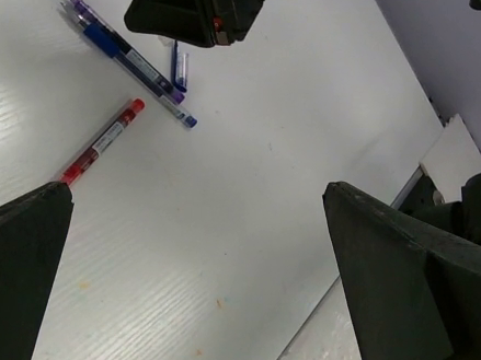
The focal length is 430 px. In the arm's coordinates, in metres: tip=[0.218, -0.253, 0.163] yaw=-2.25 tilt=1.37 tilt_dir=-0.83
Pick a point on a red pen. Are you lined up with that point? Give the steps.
Red pen: at (103, 140)
Spot straight below the gripper: (58, 255)
Gap right in the picture: about 0.018 m
Gap up in the picture: about 0.080 m
Picture right, in the arm's axes = (cos(yaw), sin(yaw)) = (cos(-2.25), sin(-2.25)) = (-0.628, -0.778)
Picture up, in the arm's axes = (-sin(yaw), cos(yaw)) = (0.778, -0.628)
Move = gap right * picture right + gap up * picture up = 0.018 * (-0.628, -0.778) + 0.080 * (0.778, -0.628) = (0.051, -0.064) m
New position = tip + move = (0.218, -0.253) + (0.051, -0.064) = (0.269, -0.317) m
Distance to move = sqrt(0.051^2 + (-0.064)^2) = 0.082 m
Lined up (within 0.02 m)? 0.082 >= 0.02, so no
